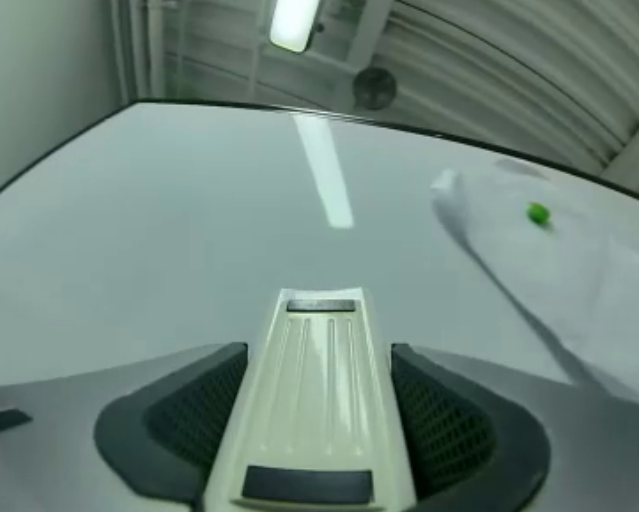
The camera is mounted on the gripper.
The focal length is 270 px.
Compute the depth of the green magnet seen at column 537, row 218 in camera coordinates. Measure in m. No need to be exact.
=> About 0.24 m.
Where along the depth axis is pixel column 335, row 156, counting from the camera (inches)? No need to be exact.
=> The depth is 12 in.
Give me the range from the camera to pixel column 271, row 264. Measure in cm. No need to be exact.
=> 21 cm.
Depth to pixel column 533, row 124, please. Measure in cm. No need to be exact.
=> It's 118 cm away.
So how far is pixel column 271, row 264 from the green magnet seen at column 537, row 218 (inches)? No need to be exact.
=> Looks like 11 in.
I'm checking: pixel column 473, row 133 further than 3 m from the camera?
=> No
